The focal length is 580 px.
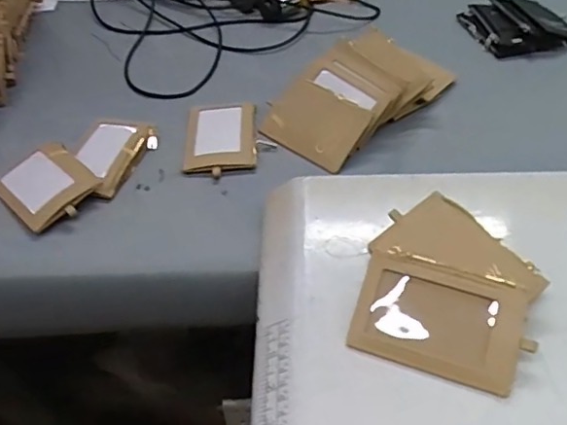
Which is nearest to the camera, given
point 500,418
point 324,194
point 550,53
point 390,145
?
point 500,418

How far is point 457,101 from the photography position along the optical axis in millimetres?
661

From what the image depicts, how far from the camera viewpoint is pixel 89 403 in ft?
2.688

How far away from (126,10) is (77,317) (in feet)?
1.544

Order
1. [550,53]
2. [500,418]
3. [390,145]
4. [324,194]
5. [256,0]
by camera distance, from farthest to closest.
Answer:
[256,0], [550,53], [390,145], [324,194], [500,418]

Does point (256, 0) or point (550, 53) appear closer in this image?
point (550, 53)

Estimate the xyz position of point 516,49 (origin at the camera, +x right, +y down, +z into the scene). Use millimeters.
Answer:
(294, -206, 709)

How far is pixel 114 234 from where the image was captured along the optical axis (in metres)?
0.543

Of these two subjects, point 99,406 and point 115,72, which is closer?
point 115,72

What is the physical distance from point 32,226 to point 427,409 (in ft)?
1.251

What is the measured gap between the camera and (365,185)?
0.508 metres

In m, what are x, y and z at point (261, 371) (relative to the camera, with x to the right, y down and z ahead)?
(-0.016, 0.113, 0.421)

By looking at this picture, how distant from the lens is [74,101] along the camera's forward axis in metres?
0.685

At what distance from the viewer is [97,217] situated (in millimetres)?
554

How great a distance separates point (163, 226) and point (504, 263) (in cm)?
30.5

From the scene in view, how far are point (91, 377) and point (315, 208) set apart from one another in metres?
0.459

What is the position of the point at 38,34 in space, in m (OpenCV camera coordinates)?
(-0.328, -0.238, 0.769)

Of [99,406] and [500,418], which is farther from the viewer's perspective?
[99,406]

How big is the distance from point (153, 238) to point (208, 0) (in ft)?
1.444

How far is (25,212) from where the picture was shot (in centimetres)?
54.6

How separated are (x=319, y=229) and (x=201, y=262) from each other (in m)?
0.113

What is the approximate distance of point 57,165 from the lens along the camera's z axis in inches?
22.76

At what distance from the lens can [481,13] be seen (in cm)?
76.5
